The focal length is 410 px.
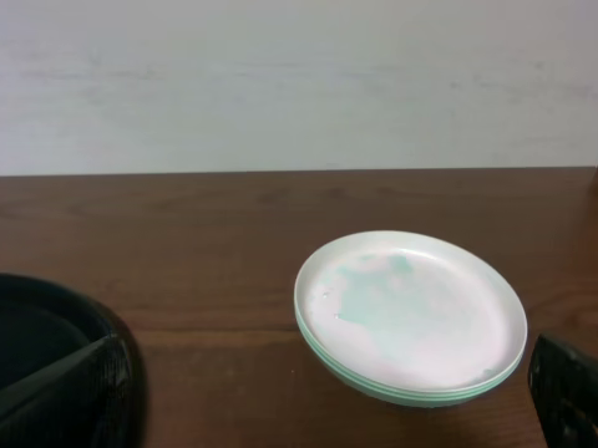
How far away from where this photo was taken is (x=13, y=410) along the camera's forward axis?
0.064 metres

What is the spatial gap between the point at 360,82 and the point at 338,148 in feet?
0.337

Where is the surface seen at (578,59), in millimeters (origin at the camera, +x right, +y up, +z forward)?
(422, 249, 578)

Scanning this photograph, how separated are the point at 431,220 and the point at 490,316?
0.188m

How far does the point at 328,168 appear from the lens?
637 millimetres

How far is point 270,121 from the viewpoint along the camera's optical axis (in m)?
0.596

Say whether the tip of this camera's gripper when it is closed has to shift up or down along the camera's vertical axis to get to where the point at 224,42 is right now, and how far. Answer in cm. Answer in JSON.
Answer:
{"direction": "up", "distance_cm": 27.5}

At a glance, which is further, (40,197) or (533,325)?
(40,197)

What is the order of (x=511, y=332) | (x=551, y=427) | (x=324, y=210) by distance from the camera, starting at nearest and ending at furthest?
(x=551, y=427) → (x=511, y=332) → (x=324, y=210)

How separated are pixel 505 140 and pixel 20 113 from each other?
0.717m

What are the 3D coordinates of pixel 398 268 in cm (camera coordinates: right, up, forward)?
(9.5, -4.2, 38.0)

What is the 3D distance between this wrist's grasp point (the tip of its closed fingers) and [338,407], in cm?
20.2

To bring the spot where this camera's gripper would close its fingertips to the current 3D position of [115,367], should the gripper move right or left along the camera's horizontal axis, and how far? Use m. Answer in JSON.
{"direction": "left", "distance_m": 0.046}

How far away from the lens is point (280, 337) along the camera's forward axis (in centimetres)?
33.1

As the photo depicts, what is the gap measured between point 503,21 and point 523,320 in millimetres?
448

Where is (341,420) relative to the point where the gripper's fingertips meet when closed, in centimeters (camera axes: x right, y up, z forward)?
(2.3, -9.5, 17.1)

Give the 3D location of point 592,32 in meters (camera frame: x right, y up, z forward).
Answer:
(0.431, 0.281, 0.562)

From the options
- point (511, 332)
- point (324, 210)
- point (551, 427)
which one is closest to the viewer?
point (551, 427)

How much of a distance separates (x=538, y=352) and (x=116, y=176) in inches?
24.57

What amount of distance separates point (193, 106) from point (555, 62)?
1.763ft

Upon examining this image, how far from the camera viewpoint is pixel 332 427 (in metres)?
0.262

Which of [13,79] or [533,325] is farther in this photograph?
[13,79]

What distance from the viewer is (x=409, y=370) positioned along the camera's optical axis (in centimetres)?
29.3

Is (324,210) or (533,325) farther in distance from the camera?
(324,210)

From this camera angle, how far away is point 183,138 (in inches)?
23.66

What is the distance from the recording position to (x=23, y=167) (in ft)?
1.993

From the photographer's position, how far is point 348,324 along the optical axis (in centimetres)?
33.0
